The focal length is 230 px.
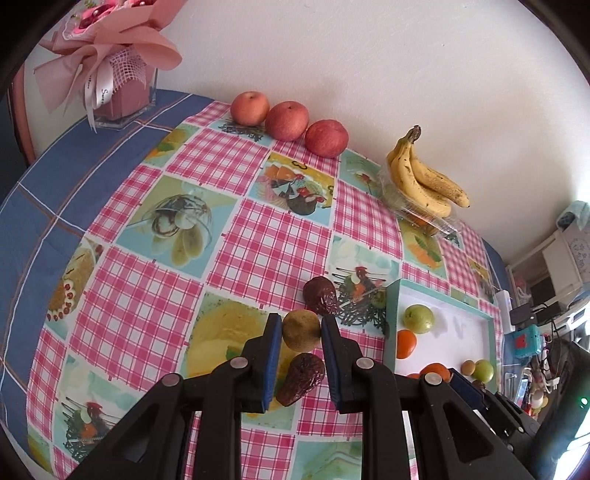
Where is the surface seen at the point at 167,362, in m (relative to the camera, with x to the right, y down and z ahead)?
(-0.117, 0.091, 0.161)

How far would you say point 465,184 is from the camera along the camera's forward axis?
0.423 meters

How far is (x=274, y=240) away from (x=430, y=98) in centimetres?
40.9

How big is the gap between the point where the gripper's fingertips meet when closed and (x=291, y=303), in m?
0.103

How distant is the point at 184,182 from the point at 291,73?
0.975 feet

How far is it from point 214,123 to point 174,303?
1.029 ft

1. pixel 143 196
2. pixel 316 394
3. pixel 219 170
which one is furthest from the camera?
pixel 219 170

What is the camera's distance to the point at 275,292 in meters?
0.232

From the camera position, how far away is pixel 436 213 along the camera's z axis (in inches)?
13.42

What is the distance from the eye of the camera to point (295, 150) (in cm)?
36.4

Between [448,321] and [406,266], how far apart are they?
12.4 cm

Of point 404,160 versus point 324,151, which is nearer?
point 404,160

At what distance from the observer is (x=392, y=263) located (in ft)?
1.013

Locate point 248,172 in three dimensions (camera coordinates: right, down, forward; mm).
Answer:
(-69, -121, 290)

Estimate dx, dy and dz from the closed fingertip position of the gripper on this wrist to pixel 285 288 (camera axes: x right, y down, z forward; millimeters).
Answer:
(-14, -5, 108)

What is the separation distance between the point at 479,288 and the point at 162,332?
0.560 m

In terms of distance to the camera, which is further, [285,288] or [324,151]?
[324,151]

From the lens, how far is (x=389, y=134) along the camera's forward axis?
0.390 metres

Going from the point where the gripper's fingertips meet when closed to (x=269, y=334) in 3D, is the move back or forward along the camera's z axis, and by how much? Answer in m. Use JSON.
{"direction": "back", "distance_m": 0.036}

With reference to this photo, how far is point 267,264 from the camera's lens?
0.244m

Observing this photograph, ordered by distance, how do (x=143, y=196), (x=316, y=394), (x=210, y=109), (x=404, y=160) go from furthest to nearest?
(x=210, y=109) > (x=404, y=160) > (x=143, y=196) > (x=316, y=394)

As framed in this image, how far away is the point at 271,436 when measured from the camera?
161 millimetres

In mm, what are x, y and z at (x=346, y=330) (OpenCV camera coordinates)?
(53, 78, 240)

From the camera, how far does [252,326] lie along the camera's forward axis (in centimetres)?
20.7

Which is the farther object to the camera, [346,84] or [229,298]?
[346,84]

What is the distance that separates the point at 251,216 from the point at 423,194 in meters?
0.275

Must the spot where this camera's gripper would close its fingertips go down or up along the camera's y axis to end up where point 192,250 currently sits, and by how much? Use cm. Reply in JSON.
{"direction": "up", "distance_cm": 4.4}
